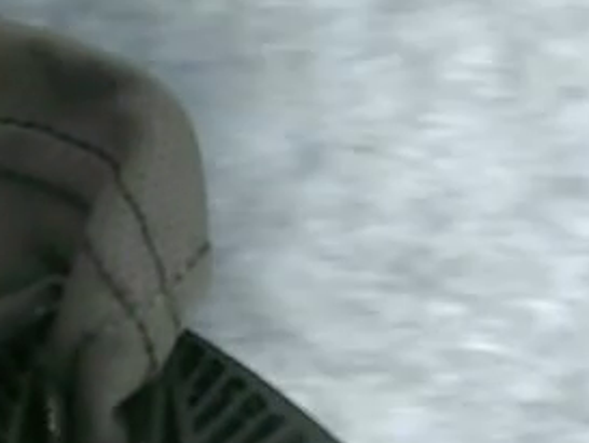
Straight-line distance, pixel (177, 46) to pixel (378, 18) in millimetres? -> ~26mm
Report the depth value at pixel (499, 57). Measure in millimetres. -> ~130mm
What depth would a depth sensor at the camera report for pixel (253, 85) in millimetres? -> ~126mm
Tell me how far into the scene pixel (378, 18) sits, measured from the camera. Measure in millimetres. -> ~127mm
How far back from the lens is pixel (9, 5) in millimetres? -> ~123mm
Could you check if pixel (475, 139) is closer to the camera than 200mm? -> yep
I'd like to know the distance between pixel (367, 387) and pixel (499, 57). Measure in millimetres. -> ~47mm
